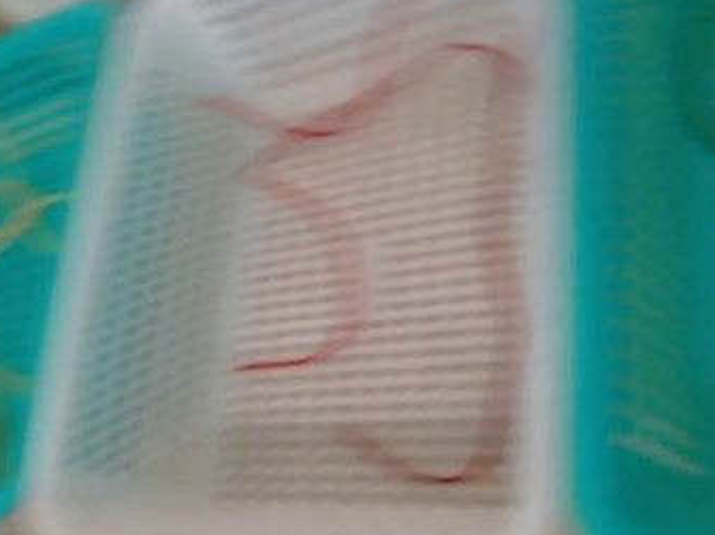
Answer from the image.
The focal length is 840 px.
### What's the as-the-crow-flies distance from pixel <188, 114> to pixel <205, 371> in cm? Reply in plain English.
The Euclidean distance from pixel <188, 114> to pixel <205, 371> measures 16.7 cm.

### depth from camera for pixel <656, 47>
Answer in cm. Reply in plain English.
In camera coordinates, pixel <656, 47> has a depth of 42.8 cm.

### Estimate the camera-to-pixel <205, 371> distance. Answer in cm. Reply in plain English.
Looking through the camera, pixel <205, 371> is about 50.1 cm away.

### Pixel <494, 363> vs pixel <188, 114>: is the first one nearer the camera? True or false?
true

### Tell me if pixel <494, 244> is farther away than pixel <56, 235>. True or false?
false

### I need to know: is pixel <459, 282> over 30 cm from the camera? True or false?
true

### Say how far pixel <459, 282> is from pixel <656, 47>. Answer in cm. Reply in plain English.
A straight line from pixel <459, 282> to pixel <656, 47> would be 14.6 cm long.

